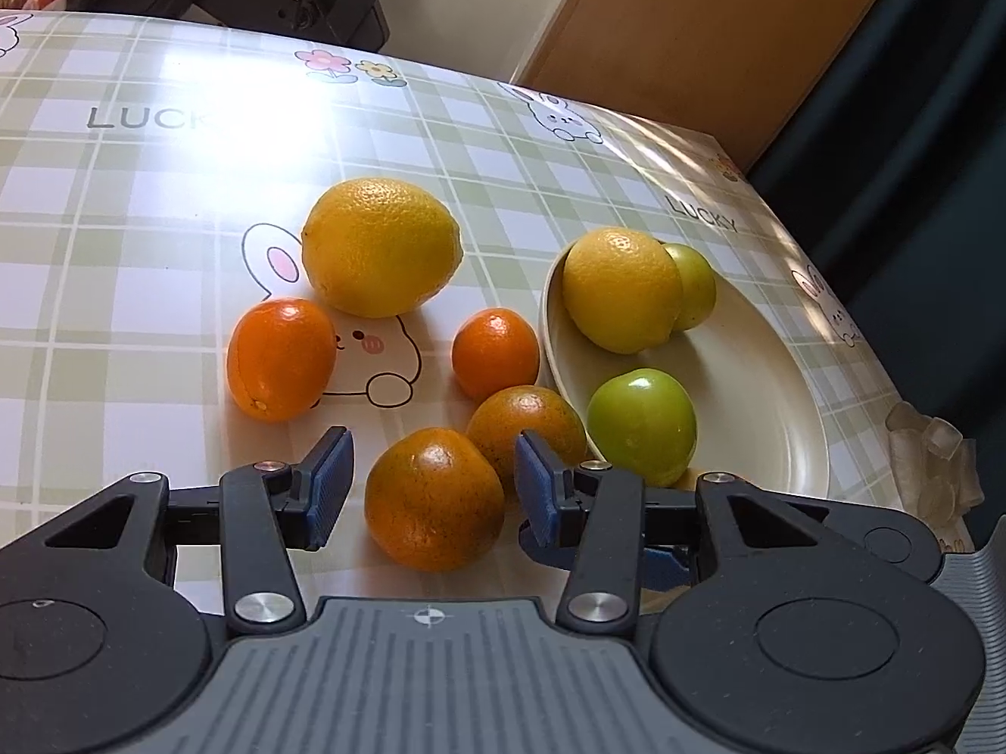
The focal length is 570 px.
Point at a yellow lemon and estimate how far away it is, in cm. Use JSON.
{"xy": [381, 244], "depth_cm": 19.8}
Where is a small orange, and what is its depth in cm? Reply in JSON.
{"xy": [284, 344], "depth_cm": 17.0}
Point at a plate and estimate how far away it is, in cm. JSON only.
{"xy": [759, 419], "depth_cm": 27.9}
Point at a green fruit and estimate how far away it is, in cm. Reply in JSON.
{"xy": [641, 422], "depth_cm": 19.8}
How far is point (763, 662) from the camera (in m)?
0.044
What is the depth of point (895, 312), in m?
0.436
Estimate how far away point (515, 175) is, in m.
0.351
